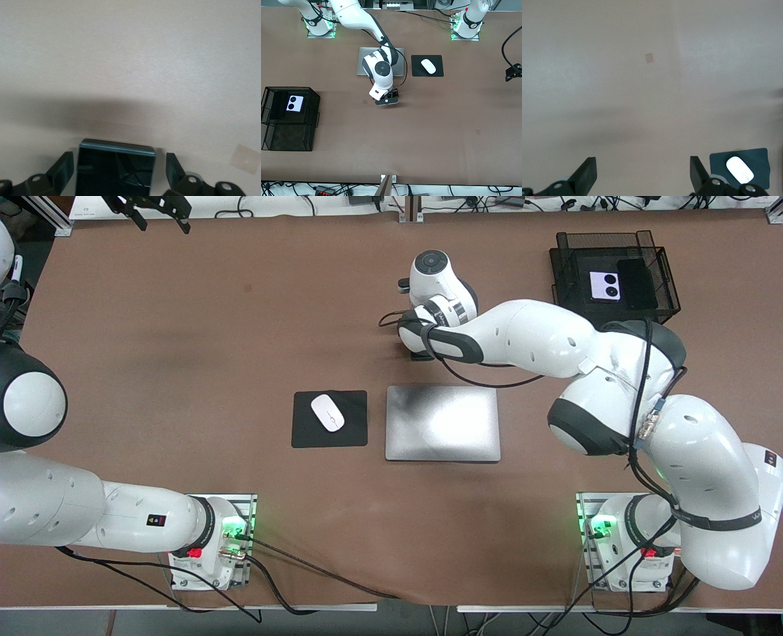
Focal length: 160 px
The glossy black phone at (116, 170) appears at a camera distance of 15 centimetres.
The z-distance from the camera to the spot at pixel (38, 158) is 16 centimetres.
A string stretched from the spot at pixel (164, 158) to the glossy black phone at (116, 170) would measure 5 centimetres.
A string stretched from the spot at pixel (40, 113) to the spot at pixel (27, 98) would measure 2 centimetres.
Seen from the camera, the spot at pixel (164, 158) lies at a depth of 16 centimetres.
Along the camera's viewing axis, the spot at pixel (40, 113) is 16 centimetres out.
